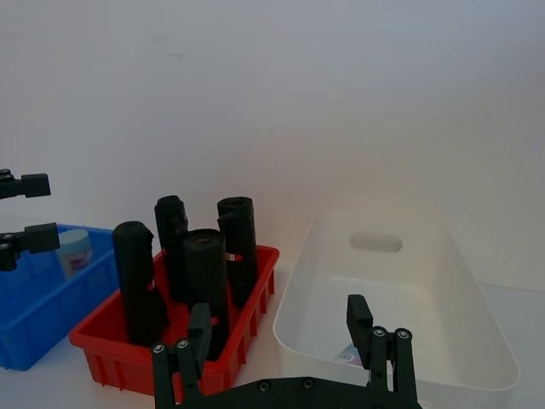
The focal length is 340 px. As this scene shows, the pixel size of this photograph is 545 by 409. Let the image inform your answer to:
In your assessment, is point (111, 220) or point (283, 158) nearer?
point (283, 158)

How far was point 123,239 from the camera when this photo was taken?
1.159 feet

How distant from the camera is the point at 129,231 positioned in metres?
0.363

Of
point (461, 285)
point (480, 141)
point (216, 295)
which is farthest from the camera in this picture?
point (480, 141)

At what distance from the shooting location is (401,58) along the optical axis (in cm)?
45.4

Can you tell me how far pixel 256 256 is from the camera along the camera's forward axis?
1.566 ft

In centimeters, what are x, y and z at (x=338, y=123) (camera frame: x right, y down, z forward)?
(10.2, -12.5, 51.1)

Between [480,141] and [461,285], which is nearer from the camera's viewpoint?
[461,285]

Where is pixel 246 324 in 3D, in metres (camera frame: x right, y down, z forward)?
(-0.027, 0.130, 0.365)

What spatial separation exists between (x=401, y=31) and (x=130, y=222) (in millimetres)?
422

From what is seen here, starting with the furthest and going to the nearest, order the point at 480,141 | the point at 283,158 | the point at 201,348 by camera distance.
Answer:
the point at 283,158 → the point at 480,141 → the point at 201,348

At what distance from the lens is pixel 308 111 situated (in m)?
0.516

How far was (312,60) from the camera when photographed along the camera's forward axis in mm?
487

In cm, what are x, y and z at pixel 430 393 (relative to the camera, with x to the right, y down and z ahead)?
(11.6, 13.7, 24.2)

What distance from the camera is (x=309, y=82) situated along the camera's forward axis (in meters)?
0.499

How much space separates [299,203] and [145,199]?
0.313m

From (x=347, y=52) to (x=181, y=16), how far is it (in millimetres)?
261

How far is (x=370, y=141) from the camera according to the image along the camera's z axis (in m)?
0.508

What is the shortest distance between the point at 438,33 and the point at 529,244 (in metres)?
0.334

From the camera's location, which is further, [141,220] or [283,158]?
[141,220]

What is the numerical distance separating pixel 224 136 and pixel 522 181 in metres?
0.453

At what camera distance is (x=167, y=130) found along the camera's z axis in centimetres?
59.5

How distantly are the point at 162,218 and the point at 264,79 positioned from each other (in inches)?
10.23
